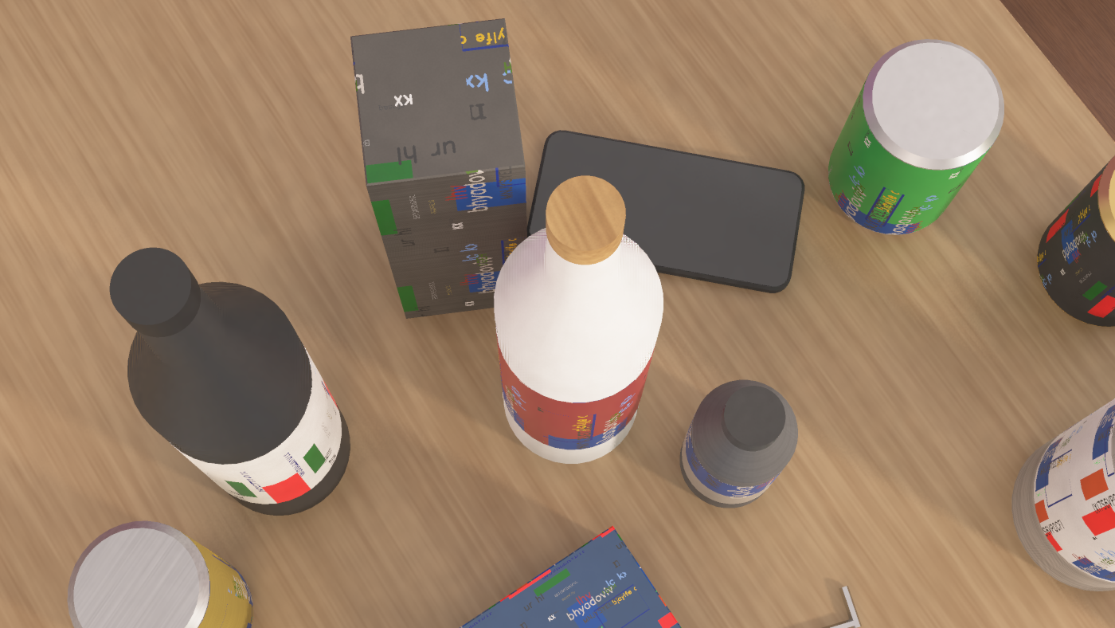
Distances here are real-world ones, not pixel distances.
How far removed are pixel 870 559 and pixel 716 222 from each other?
0.208 metres

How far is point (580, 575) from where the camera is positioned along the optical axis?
0.785 metres

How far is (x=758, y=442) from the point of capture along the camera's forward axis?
74.4 centimetres

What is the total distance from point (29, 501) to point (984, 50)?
0.614 metres

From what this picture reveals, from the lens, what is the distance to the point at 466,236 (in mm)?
757

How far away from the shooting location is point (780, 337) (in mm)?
878

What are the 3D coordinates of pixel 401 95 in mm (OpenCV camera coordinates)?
(-70, -98, 688)

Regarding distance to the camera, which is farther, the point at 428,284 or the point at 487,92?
the point at 428,284

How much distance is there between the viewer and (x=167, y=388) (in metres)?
0.638

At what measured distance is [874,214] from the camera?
0.870m

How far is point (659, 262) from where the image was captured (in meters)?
0.881

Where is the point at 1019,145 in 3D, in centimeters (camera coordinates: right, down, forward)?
(27.4, -10.0, 91.2)

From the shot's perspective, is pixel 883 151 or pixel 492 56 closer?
pixel 492 56

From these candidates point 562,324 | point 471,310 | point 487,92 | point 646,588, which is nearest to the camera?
point 562,324

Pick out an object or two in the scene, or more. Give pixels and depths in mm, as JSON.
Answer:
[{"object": "phone", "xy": [687, 207], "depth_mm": 890}, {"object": "bottle", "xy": [737, 443], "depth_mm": 749}]

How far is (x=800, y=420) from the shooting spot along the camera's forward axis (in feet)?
2.835

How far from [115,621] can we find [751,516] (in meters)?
0.342

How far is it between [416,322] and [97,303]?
0.182 meters
